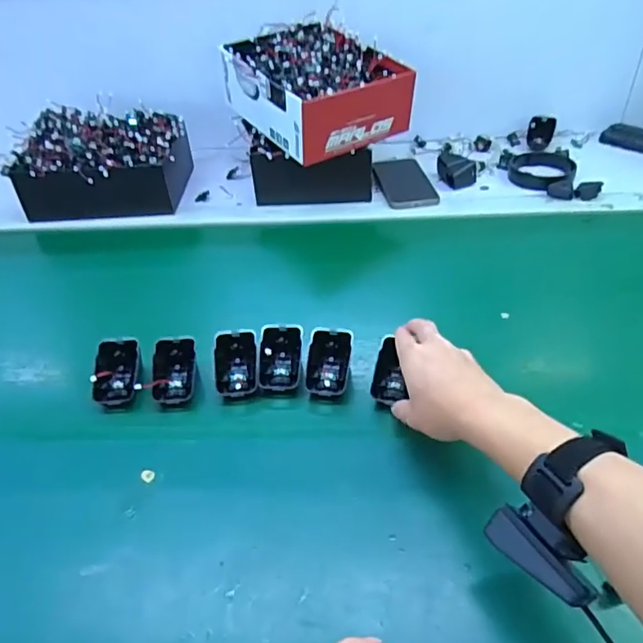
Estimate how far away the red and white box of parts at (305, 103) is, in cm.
80.1
